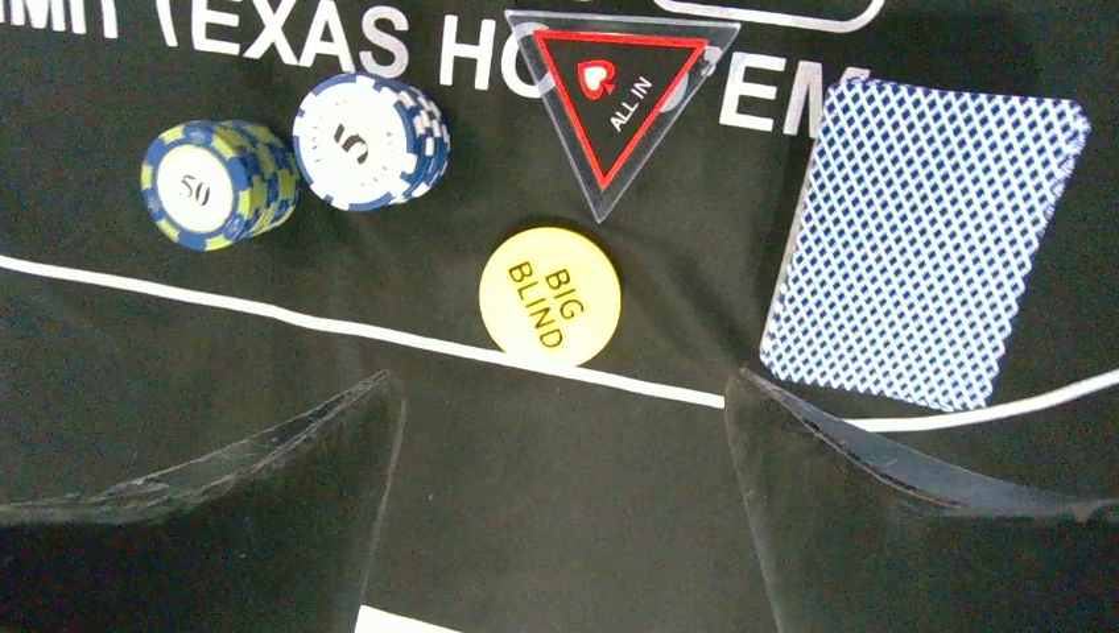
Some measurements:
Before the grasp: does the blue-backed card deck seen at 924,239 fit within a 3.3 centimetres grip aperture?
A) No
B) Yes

A

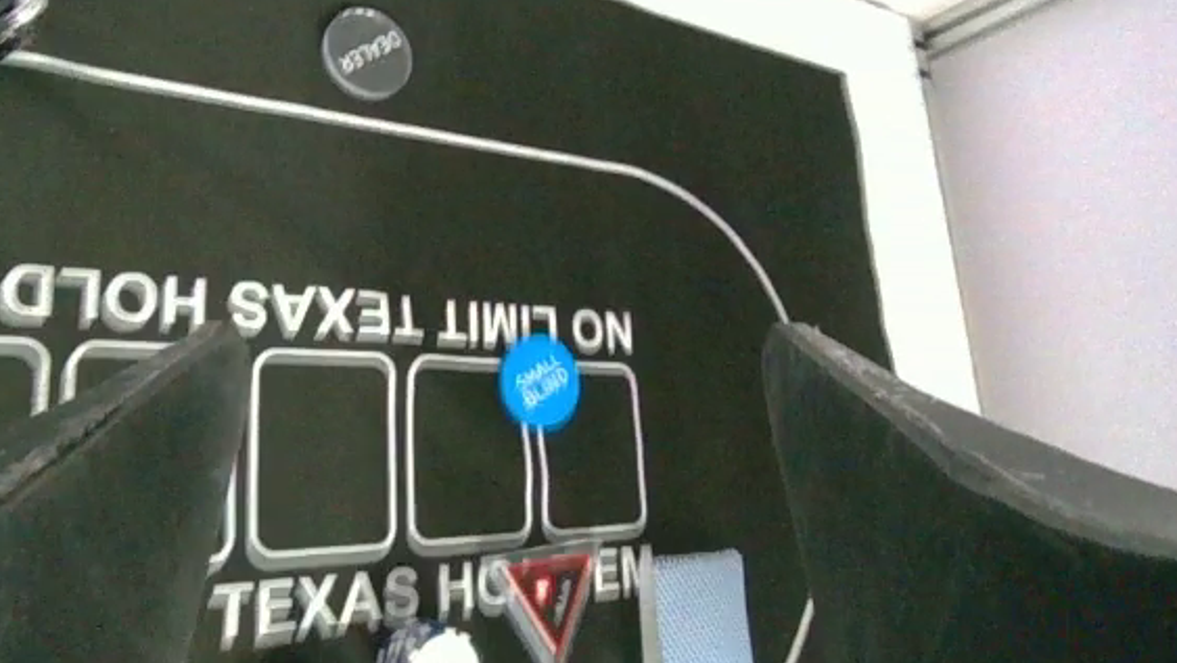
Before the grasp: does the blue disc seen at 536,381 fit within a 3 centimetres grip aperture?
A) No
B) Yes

A

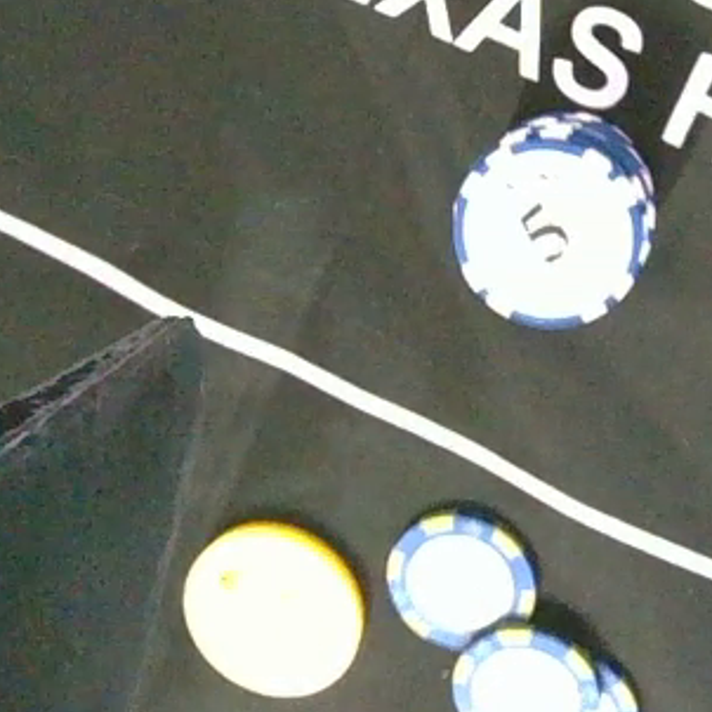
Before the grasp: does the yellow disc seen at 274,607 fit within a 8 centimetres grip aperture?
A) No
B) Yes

B

